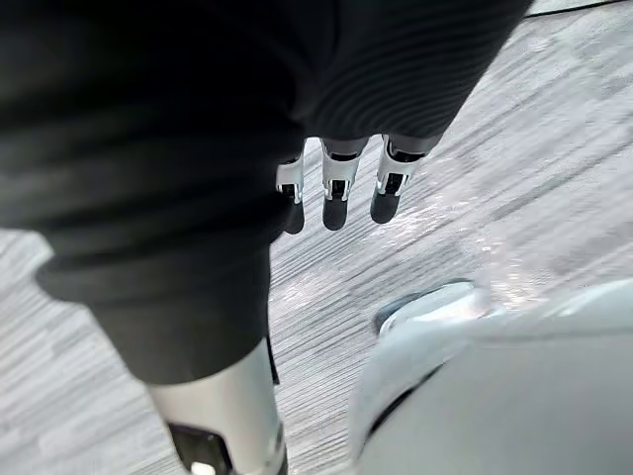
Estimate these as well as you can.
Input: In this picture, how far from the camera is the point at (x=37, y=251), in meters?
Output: The camera is 0.849 metres from the point at (x=37, y=251).
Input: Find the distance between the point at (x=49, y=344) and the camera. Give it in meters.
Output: The camera is 0.801 metres from the point at (x=49, y=344).
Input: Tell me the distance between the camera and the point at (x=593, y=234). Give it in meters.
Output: The depth is 0.453 metres.
